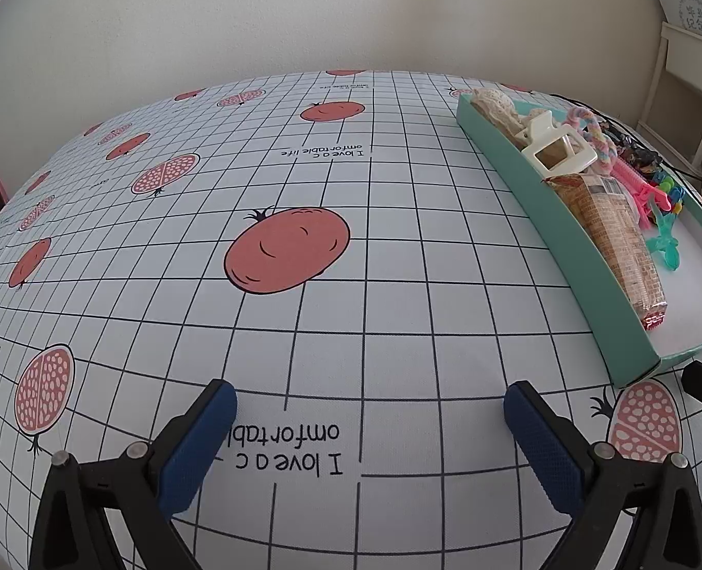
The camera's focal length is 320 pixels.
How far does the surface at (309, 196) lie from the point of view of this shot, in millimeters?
196 mm
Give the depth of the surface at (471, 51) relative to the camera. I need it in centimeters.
41.5 cm
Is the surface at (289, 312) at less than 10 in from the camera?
Yes
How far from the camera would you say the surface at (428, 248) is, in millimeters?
161 mm
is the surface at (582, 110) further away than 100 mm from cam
Yes
